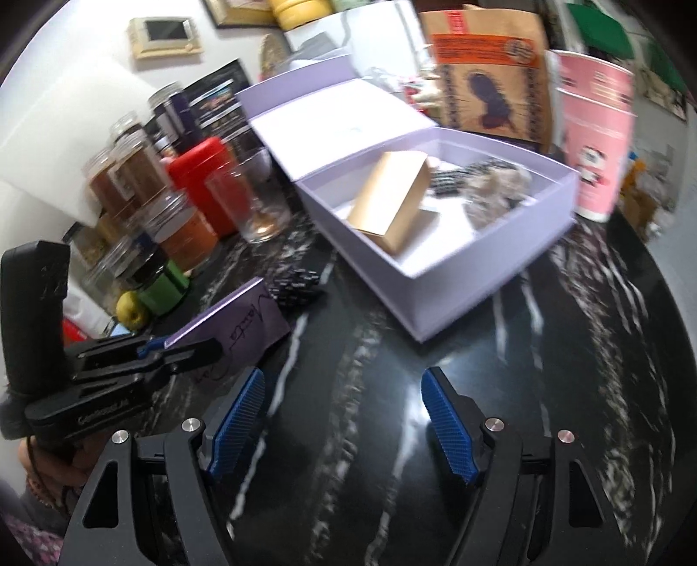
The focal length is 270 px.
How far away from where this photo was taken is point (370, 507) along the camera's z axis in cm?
11.6

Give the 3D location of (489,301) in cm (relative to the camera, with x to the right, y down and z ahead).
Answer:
(11.0, 0.3, 18.0)

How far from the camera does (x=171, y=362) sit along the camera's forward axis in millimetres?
139

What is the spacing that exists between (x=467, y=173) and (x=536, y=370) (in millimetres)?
234

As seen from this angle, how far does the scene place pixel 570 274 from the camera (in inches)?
6.48

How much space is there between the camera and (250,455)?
0.514 feet

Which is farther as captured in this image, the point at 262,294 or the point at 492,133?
the point at 492,133

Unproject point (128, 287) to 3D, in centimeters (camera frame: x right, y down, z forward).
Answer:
(-28.9, -1.3, 27.6)

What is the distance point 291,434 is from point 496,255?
18.5 centimetres

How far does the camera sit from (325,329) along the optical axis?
0.213 metres

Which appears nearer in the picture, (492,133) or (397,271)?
(397,271)

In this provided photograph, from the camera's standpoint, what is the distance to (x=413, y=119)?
322 millimetres

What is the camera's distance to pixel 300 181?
0.970ft

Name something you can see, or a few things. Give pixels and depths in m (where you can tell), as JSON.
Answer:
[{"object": "black marble table", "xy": [588, 348]}, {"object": "drinking glass", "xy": [253, 205]}, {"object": "red canister", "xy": [209, 183], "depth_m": 0.273}, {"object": "gold carton", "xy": [388, 205], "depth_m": 0.220}]

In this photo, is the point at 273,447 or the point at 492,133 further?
the point at 492,133

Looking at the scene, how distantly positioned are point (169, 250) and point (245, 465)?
29.4 cm

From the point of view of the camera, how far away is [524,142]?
244 millimetres

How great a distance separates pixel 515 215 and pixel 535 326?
7.9cm
